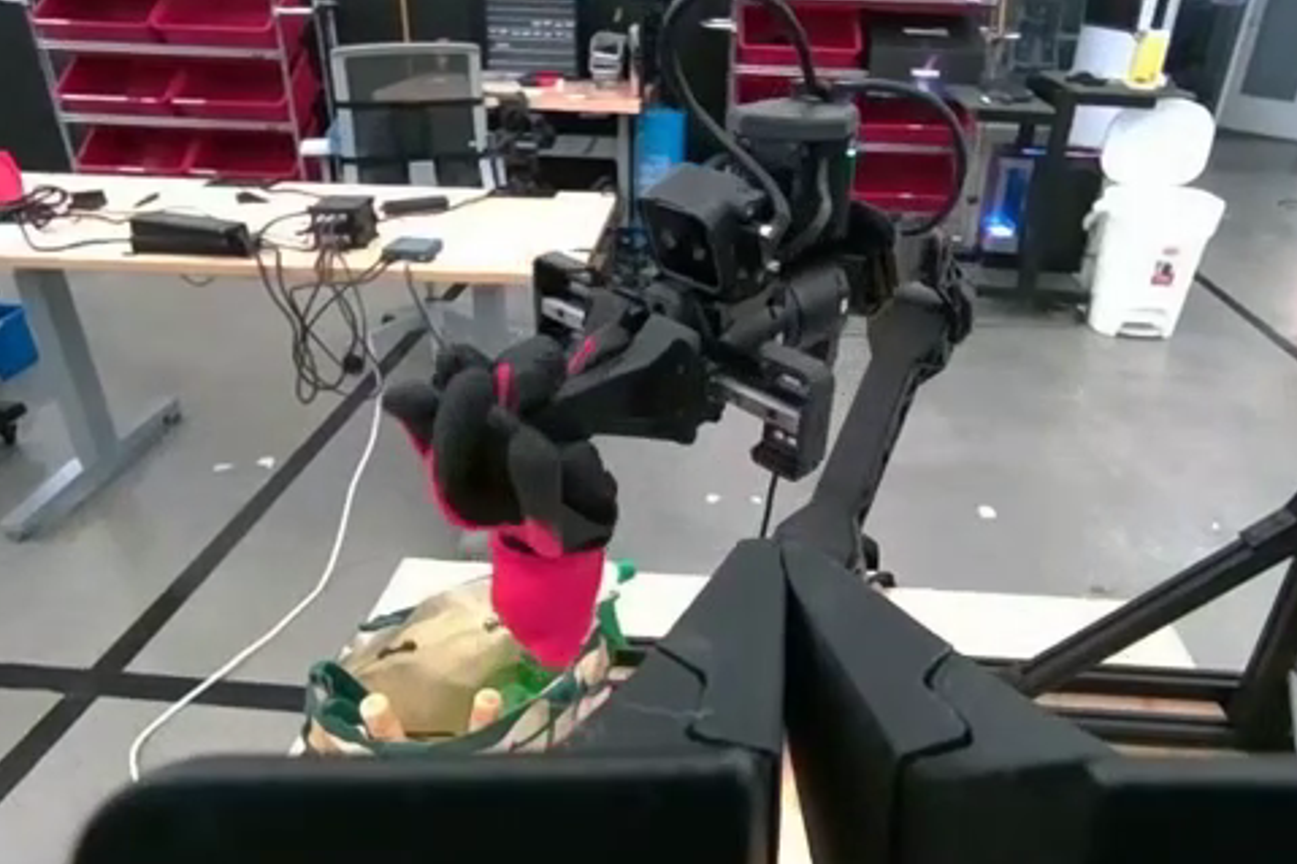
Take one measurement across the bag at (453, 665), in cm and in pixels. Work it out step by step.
Physical size ≈ 19.3 cm
Opposite edges: (313, 670), (610, 661)
Apparent size = √((610 − 313)² + (670 − 661)²) = 297 px
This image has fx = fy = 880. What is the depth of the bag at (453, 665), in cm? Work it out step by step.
Distance from the camera = focal length × physical size ÷ apparent size = 880 × 19.3 ÷ 297 = 57.2 cm
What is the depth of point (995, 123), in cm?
370.6
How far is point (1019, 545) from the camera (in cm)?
240.1
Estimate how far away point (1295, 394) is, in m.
3.276
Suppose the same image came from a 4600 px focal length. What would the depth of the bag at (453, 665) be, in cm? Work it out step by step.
Distance from the camera = focal length × physical size ÷ apparent size = 4600 × 19.3 ÷ 297 = 298.9 cm
